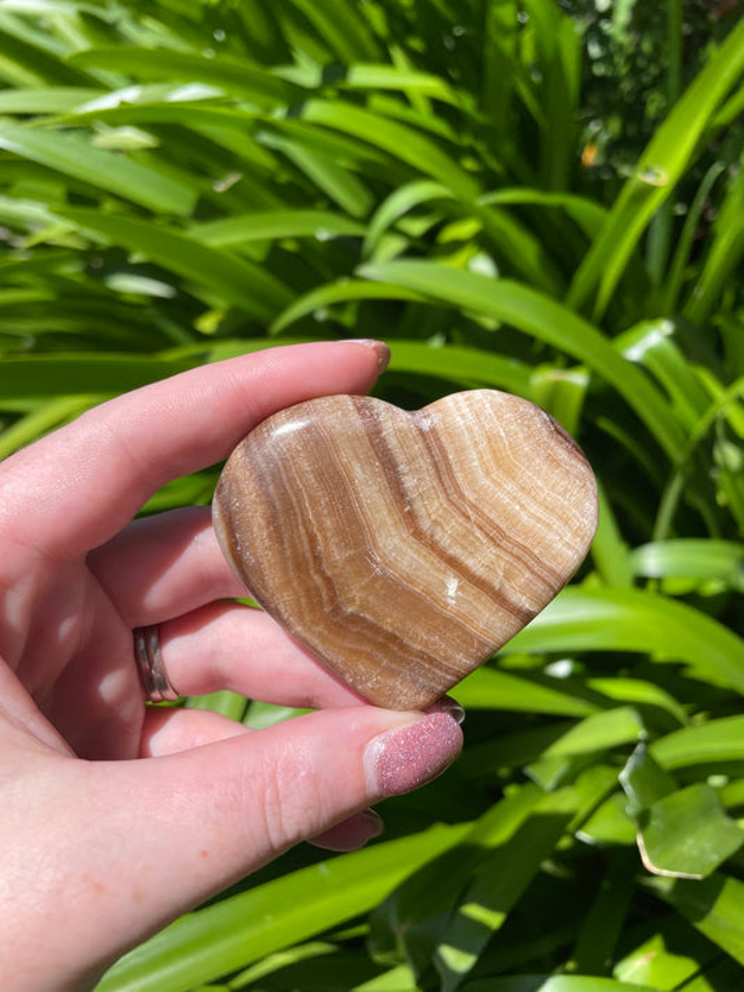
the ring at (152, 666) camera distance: 10.7in
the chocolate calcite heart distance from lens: 9.0in
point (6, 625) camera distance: 9.3in
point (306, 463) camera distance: 9.0in
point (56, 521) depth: 9.4in
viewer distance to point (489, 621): 9.0in
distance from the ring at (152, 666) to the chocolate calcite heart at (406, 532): 2.9in
